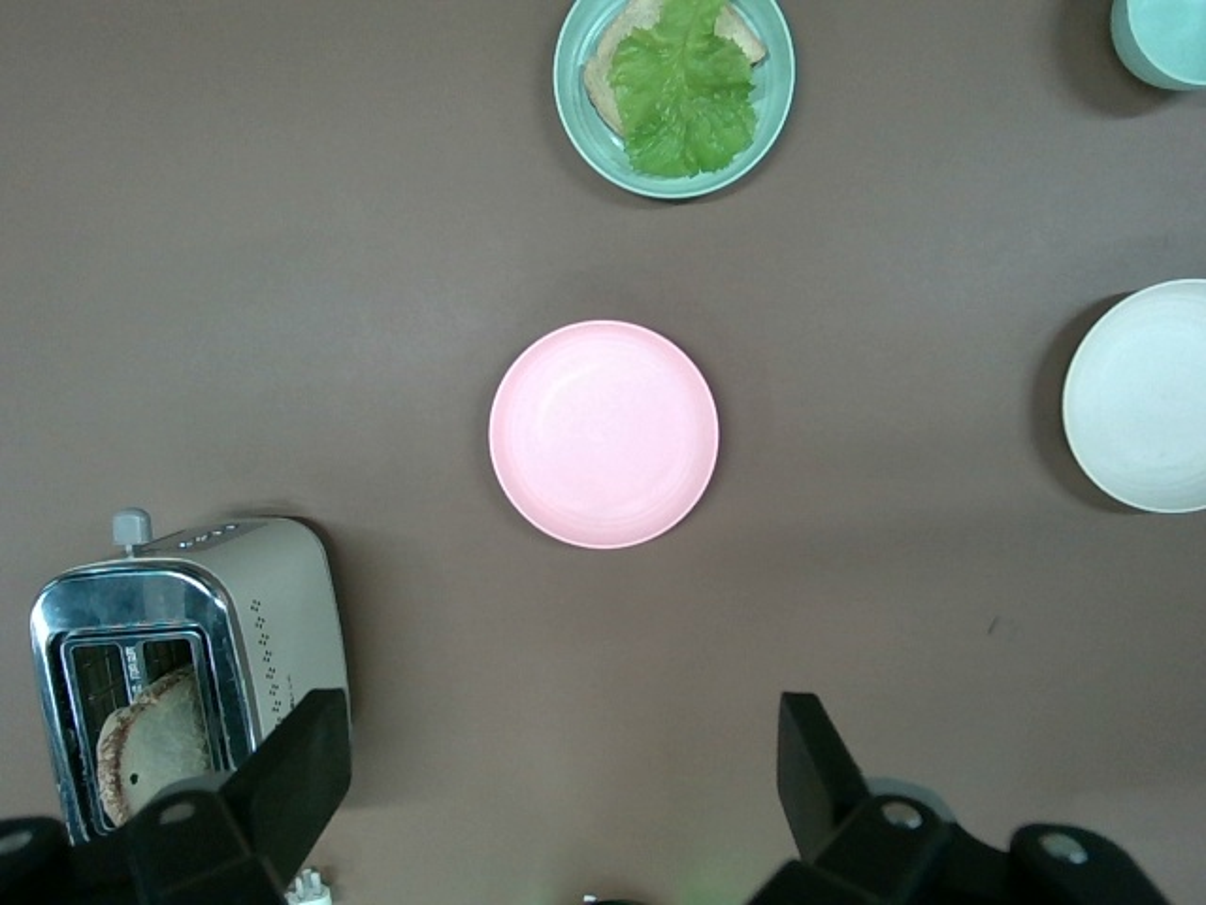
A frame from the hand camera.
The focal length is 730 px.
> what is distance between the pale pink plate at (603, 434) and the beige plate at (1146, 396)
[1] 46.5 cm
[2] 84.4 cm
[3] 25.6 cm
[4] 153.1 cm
1
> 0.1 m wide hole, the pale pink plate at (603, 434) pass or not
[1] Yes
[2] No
2
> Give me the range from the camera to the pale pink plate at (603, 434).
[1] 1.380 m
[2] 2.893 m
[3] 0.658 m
3
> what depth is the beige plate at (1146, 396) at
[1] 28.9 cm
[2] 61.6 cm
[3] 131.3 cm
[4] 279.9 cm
2
